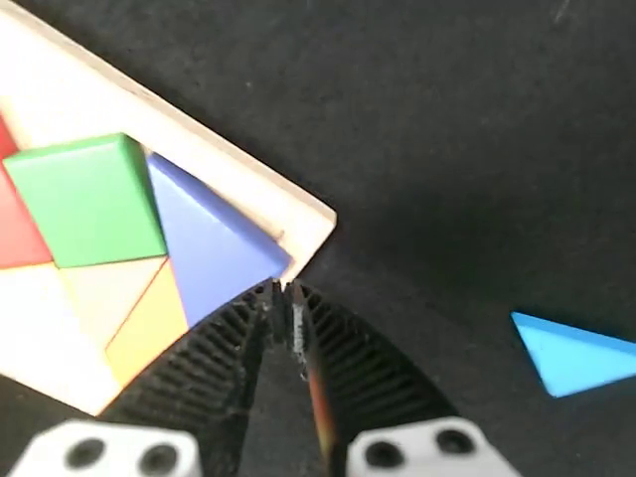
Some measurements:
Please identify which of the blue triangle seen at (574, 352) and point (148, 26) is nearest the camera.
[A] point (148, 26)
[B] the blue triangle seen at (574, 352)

[A]

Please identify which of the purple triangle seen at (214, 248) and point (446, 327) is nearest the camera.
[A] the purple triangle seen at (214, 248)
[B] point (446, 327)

[A]

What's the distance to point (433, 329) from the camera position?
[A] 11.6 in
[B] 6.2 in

[B]

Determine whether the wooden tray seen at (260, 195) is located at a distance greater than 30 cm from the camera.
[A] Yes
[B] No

[B]

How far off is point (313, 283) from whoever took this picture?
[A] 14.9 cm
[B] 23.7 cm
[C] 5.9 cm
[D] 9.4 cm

[A]

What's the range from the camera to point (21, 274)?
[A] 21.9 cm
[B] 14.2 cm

[B]

